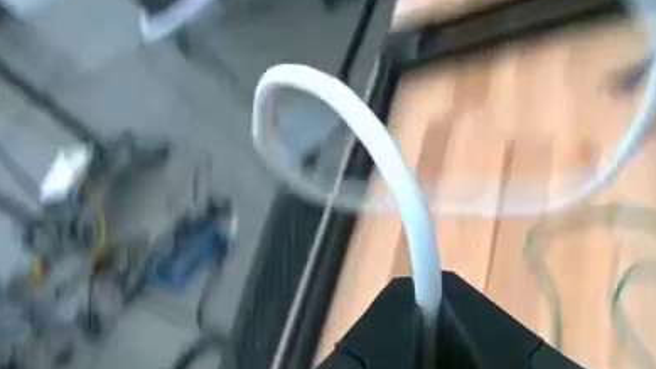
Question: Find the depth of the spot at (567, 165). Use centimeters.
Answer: Close to 41.2 cm.

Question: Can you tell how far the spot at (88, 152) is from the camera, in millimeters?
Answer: The depth is 2719 mm.

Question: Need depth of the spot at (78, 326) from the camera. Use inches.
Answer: Estimated at 85.8 in.

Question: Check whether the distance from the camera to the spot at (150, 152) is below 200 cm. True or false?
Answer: False

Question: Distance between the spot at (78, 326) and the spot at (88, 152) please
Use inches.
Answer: Somewhere around 35.5 in.

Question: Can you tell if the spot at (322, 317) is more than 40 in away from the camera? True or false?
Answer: False

